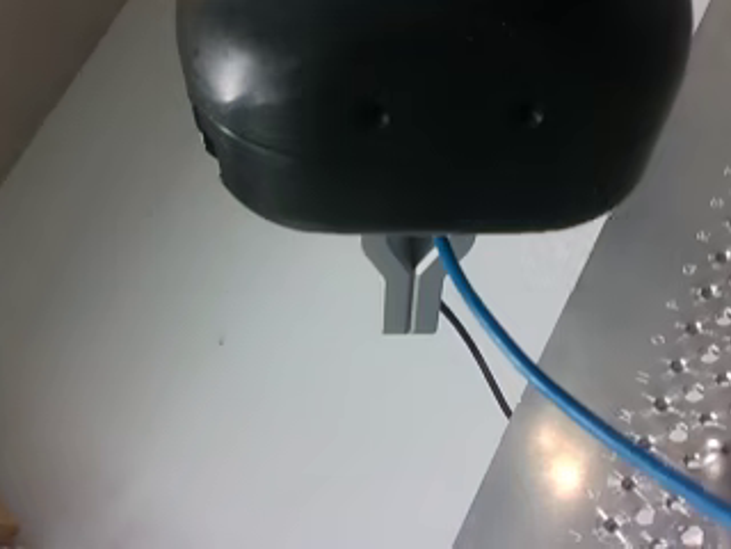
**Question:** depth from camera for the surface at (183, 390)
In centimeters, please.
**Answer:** around 139.2 cm

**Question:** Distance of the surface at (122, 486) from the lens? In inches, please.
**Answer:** around 52.9 in

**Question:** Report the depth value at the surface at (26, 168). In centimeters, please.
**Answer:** around 213.1 cm

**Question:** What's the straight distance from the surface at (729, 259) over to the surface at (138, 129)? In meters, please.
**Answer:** around 1.844 m

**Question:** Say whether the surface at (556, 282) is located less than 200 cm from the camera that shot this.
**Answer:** yes

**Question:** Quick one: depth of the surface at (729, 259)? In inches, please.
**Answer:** around 13.3 in

